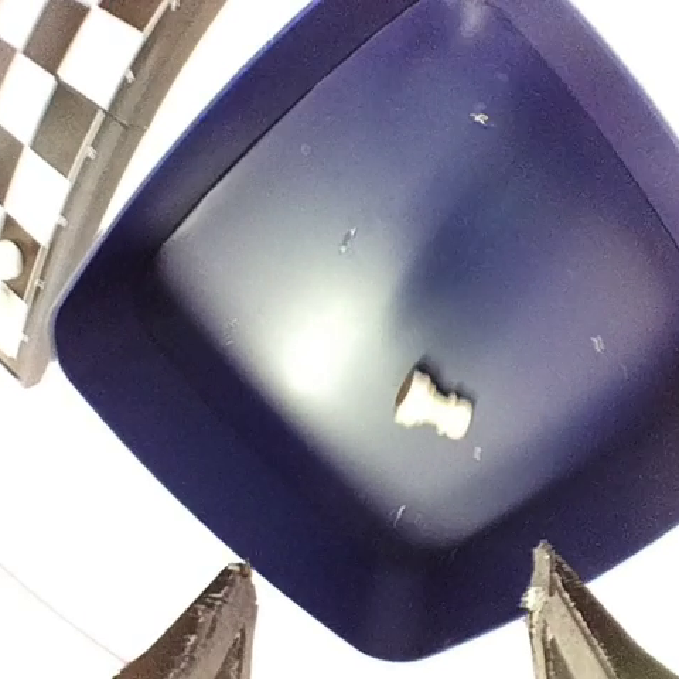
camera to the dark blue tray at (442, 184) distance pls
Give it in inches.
approximately 6.2 inches
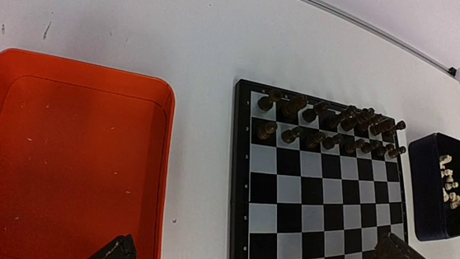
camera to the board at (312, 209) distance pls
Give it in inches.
approximately 12.0 inches
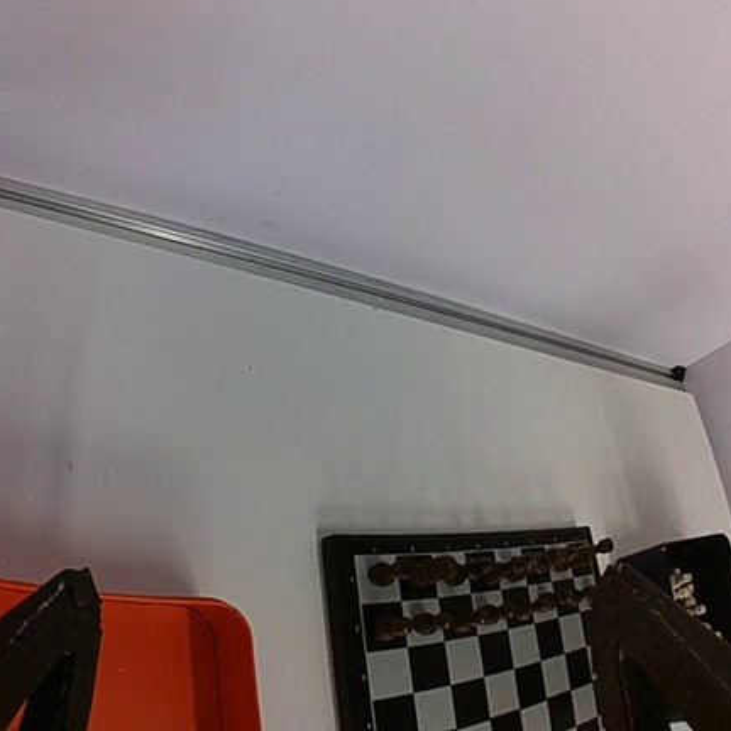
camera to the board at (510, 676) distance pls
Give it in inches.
approximately 13.8 inches
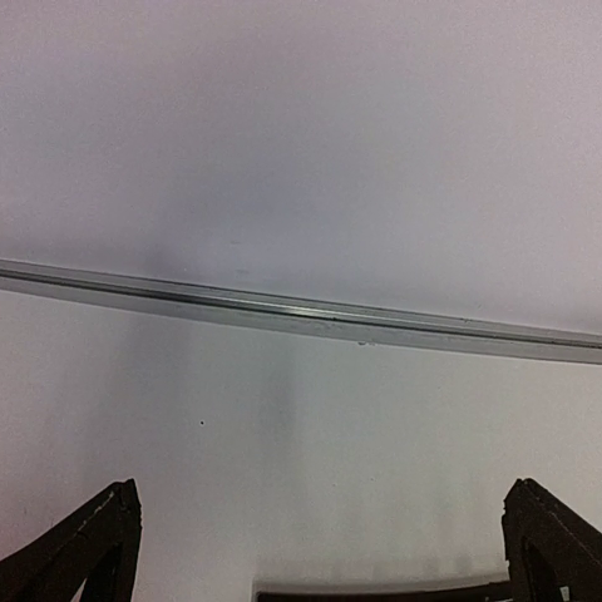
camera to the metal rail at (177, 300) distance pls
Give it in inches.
approximately 14.1 inches
